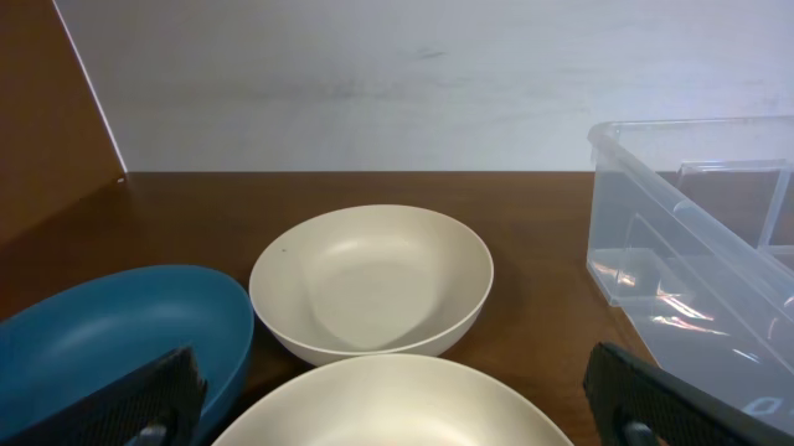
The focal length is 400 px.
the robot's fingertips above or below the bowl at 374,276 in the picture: Below
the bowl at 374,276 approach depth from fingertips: 10.4 inches
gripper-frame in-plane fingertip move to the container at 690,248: 6.8 inches to the right, 1.8 inches down
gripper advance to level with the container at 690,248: 5.3 inches
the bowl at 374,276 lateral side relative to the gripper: Left
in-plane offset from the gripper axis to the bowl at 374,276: 0.9 inches to the left, 5.9 inches down
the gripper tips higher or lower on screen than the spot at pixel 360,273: Lower
